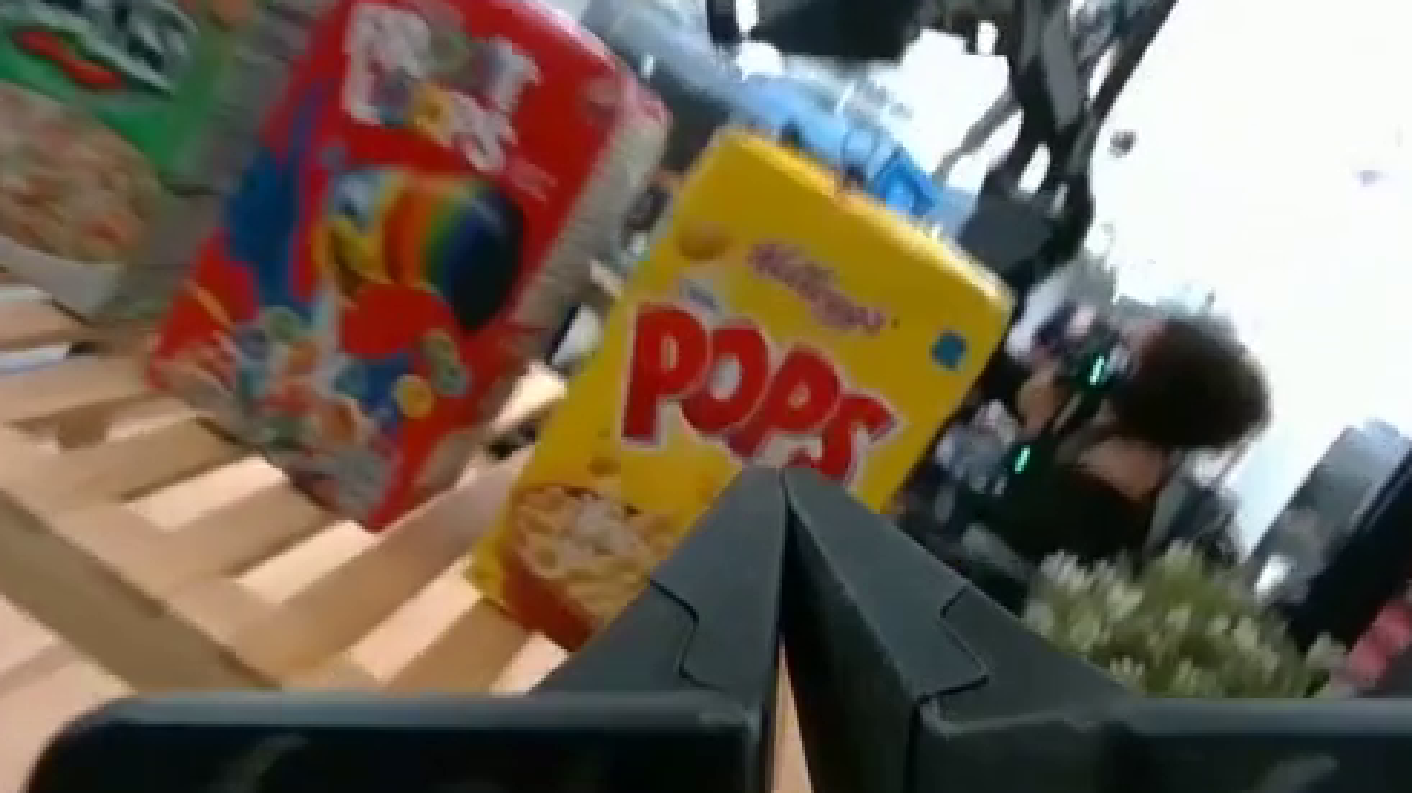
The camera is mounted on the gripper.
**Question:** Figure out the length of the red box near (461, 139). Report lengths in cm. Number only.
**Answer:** 11.7

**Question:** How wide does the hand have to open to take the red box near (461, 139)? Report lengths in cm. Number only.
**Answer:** 7.4

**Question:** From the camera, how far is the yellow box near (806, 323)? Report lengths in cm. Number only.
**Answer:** 19.3

